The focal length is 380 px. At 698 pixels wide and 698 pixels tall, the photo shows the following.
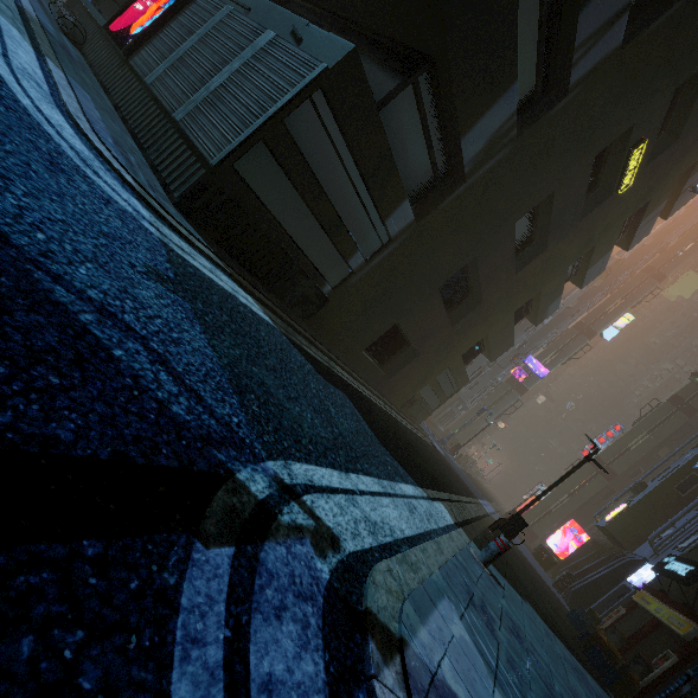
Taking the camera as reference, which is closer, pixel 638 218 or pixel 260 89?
pixel 260 89

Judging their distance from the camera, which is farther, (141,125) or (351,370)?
(351,370)

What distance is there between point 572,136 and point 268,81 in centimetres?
825

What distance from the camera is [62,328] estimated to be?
1.71 meters

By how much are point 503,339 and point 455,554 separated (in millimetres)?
14660

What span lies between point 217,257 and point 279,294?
2.21m

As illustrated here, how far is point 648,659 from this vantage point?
10.1 metres

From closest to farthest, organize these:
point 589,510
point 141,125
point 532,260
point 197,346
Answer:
1. point 197,346
2. point 141,125
3. point 532,260
4. point 589,510

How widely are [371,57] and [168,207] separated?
5.23 m

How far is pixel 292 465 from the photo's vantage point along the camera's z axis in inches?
108

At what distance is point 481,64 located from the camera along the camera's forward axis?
22.2 ft

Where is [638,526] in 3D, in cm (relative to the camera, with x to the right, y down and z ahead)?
(1484, 910, 1910)

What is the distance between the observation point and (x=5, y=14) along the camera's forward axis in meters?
5.45

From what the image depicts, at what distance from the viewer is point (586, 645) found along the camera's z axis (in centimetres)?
974

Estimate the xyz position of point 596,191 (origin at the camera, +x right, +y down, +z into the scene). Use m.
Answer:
(9.17, -5.82, 13.76)

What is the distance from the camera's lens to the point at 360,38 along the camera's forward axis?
780 centimetres

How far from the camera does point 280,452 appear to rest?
272 cm

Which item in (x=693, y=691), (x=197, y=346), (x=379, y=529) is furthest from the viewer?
(x=693, y=691)

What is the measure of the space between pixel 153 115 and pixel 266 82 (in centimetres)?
242

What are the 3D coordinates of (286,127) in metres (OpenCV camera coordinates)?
(-0.94, -3.36, 5.76)

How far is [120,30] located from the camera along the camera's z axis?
9.25 m

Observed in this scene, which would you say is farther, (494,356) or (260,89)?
(494,356)

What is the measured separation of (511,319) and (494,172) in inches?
358
